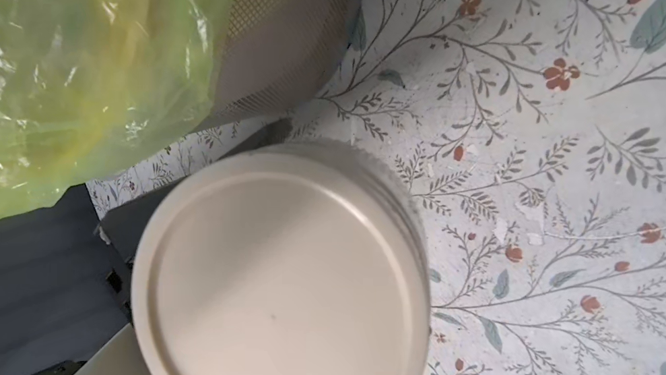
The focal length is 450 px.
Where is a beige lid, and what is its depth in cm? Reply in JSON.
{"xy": [279, 290], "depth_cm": 11.4}
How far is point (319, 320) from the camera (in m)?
0.113
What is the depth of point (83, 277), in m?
0.820
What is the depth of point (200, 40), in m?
0.214
